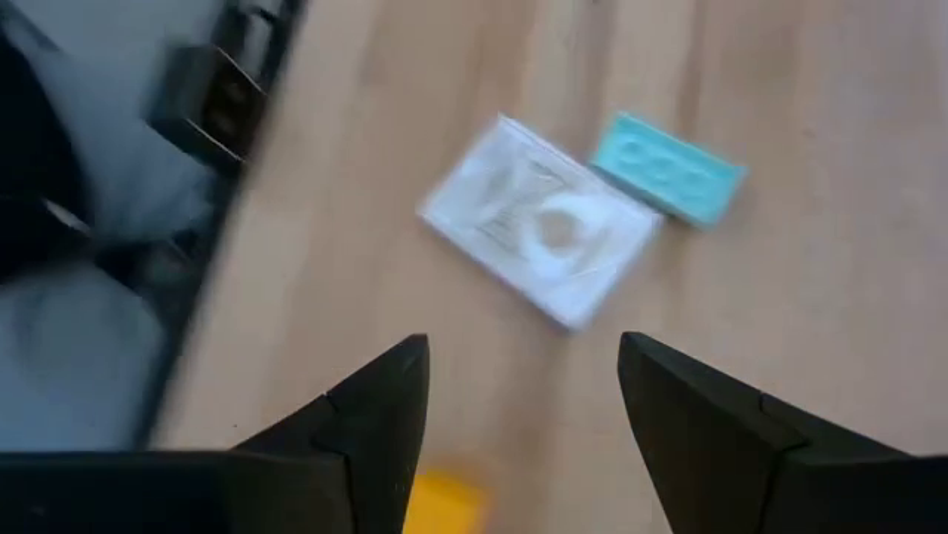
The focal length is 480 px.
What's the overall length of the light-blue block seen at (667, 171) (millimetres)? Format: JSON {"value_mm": 63}
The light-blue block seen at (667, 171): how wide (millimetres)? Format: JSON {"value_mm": 33}
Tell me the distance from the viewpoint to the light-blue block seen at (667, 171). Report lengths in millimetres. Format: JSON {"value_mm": 220}
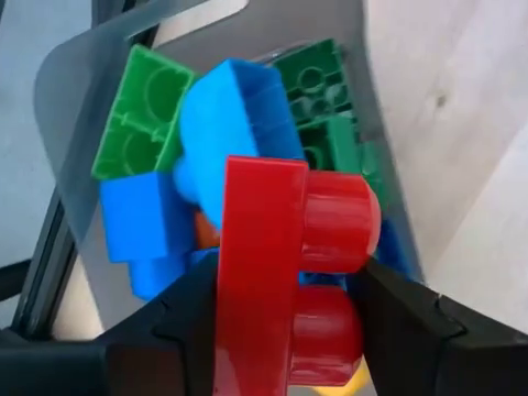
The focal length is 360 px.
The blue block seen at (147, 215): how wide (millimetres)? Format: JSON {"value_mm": 41}
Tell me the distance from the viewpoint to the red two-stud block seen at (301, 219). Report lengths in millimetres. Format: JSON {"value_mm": 79}
